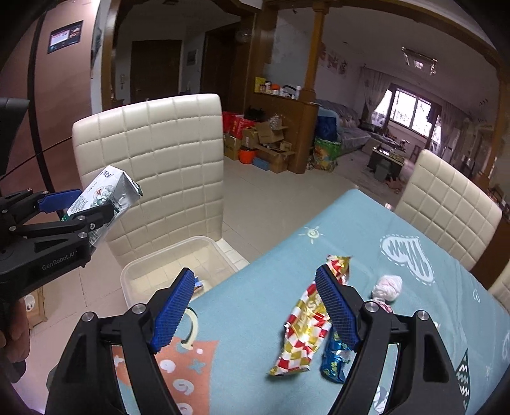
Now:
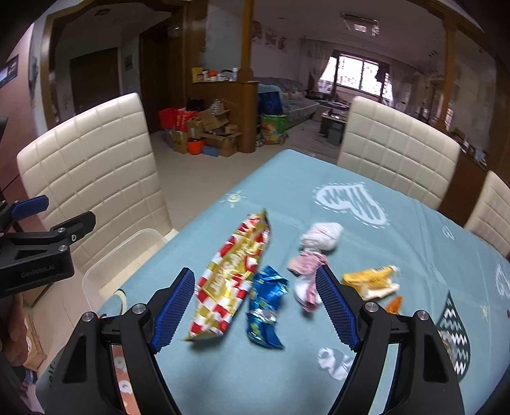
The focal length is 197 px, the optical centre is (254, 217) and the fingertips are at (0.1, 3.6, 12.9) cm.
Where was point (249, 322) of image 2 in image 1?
[329, 360]
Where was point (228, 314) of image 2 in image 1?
[311, 351]
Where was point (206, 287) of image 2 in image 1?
[294, 325]
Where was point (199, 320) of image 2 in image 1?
[285, 355]
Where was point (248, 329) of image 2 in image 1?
[325, 365]
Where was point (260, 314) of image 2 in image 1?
[340, 354]
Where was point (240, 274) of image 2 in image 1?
[320, 314]
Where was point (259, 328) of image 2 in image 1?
[337, 365]
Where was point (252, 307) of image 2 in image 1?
[334, 347]
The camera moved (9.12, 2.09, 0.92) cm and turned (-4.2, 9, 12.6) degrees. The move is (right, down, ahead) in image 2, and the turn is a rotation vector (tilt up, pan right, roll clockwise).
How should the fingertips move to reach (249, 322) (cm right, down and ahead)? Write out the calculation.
Match in image 1: (329, 360)
Lens distortion: too large to triangulate
Depth ≈ 17.7 cm
Right of the camera ≈ -0.5 cm
Down from the camera ≈ 10.5 cm
Offset = (right, down, depth) - fingertips = (-0.5, 10.5, 17.7) - (0.1, 3.6, 12.9) = (-0.6, 6.9, 4.8) cm
Between the fingers? no
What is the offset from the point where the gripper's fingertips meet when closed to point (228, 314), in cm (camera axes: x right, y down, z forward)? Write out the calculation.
Match in image 1: (311, 351)
Lens distortion: too large to triangulate
Depth ≈ 18.4 cm
Right of the camera ≈ -2.7 cm
Down from the camera ≈ 10.1 cm
Offset = (right, down, depth) - fingertips = (-2.7, 10.1, 18.4) - (0.1, 3.6, 12.9) = (-2.8, 6.5, 5.5) cm
Between the fingers? no
